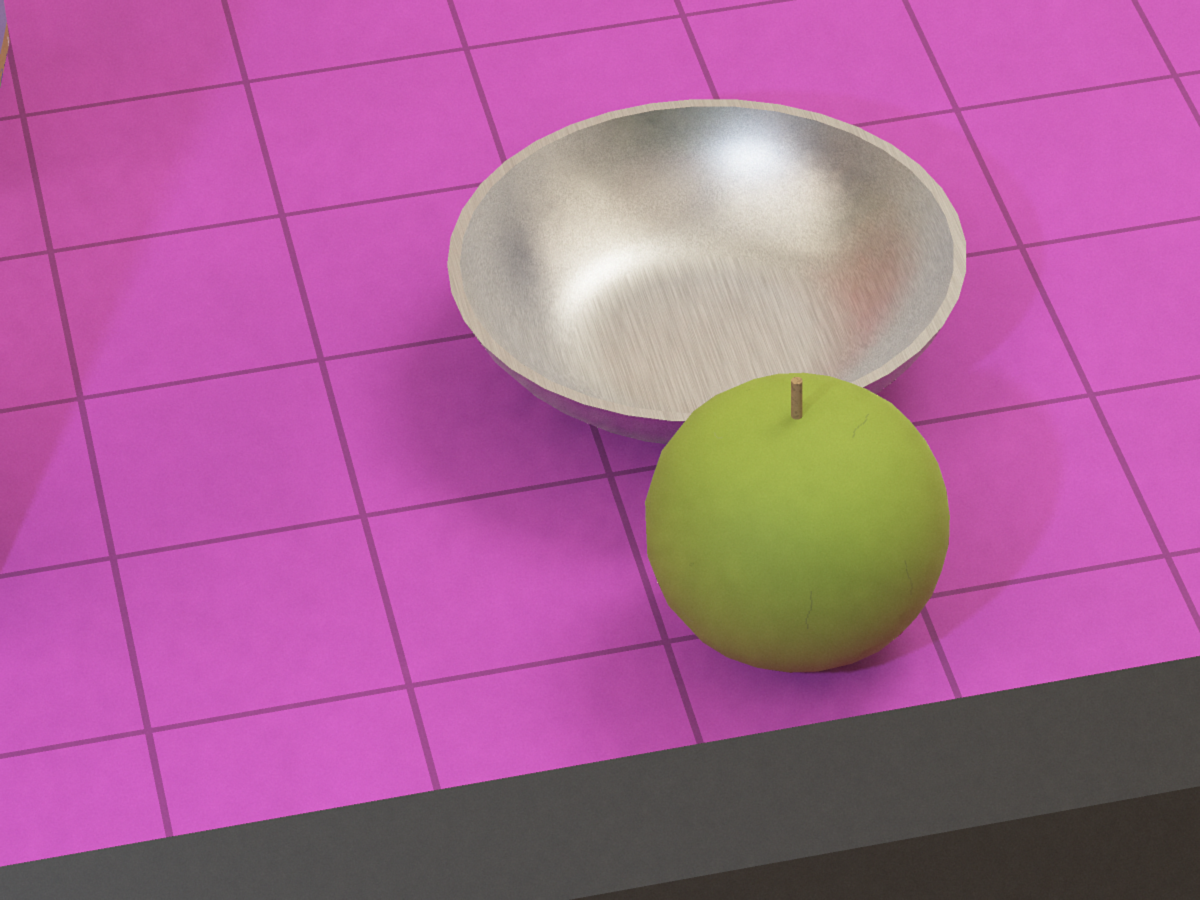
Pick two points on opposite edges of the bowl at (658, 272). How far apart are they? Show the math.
Real span ≈ 12.5 cm
Endpoints: (463, 319), (950, 203)
Apparent span = √((950 - 463)² + (319 - 203)²) = 501 px
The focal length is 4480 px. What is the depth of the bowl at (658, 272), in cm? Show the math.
Depth = focal length · real span / apparent span = 4480 · 12.5 / 501 = 111.8 cm
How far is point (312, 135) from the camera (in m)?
1.174
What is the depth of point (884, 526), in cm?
97.7
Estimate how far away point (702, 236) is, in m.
1.126
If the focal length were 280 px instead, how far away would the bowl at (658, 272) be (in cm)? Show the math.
Depth = focal length · real span / apparent span = 280 · 12.5 / 501 = 7.0 cm
